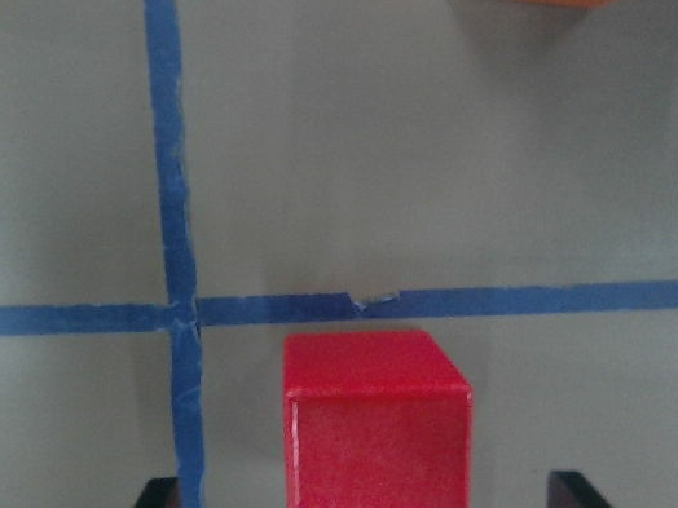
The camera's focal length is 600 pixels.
Q1. Looking at this photo, what's the depth of the surface at <386, 96> in centimetres? Answer in JSON.
A1. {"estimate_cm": 21}

Q2. Looking at this photo, what's the depth of the surface at <255, 83> in centimetres? Answer in JSON.
A2. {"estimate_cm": 21}

Q3. Looking at this photo, what's the depth of the surface at <265, 57> in centimetres? Answer in JSON.
A3. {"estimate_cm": 21}

Q4. Looking at this photo, what's the depth of the surface at <22, 335> in centimetres? Answer in JSON.
A4. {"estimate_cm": 22}

